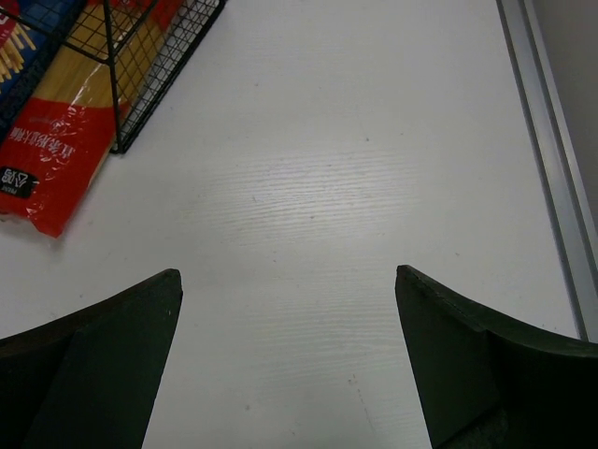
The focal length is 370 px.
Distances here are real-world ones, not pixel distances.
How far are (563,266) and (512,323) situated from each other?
0.346 m

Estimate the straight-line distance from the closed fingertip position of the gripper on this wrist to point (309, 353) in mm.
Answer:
189

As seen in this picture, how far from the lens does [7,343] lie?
0.077 meters

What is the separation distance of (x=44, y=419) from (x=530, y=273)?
39.1 cm

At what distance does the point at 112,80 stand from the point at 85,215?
12.1 cm

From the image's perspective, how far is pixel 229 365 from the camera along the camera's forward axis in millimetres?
307

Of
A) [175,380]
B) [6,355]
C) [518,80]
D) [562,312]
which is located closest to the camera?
[6,355]

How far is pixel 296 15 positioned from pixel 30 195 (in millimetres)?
310

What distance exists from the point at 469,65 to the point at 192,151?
311 millimetres

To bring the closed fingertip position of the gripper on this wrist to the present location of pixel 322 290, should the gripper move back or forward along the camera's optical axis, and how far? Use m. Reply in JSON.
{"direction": "forward", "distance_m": 0.180}

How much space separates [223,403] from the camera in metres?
0.300

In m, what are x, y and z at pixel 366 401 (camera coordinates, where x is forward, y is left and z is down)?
(0.311, -0.056, 0.148)

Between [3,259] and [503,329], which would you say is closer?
[503,329]

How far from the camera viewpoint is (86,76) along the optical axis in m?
0.313

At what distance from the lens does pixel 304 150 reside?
35.9 centimetres

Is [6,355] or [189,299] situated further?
[189,299]

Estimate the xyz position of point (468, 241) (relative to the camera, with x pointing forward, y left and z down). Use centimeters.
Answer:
(35.4, -16.1, 1.4)

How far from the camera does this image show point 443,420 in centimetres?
9.9

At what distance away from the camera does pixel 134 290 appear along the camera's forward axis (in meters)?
0.116

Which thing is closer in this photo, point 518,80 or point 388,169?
point 388,169

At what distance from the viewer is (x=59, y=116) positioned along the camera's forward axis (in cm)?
30.2

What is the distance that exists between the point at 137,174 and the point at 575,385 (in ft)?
1.146

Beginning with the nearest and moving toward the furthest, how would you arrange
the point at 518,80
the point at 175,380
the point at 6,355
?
the point at 6,355
the point at 175,380
the point at 518,80

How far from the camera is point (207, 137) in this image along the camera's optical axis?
35.3 centimetres

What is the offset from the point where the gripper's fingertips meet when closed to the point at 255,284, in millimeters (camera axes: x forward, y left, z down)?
(176, 35, 31)

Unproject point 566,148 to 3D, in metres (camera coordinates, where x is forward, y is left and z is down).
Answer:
(0.405, -0.295, -0.087)

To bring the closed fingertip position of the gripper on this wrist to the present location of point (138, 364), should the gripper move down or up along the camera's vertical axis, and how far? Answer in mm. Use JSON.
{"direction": "down", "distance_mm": 22}
